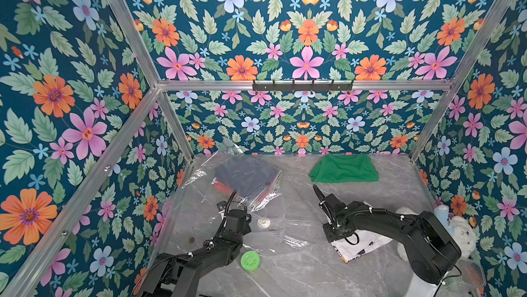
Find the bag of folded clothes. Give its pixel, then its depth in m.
(255, 180), 1.024 m
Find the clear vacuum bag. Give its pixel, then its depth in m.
(292, 224), 0.903 m
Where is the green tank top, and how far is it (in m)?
(330, 170), 1.131 m
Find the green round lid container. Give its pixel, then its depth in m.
(250, 259), 0.836 m
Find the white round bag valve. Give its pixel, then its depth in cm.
(263, 223), 96.4 cm
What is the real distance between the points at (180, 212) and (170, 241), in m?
0.130
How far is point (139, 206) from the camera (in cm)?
88.4
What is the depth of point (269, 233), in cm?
88.7
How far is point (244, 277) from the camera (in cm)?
84.9
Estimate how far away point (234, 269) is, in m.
0.863
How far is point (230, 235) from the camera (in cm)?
72.3
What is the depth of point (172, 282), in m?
0.487
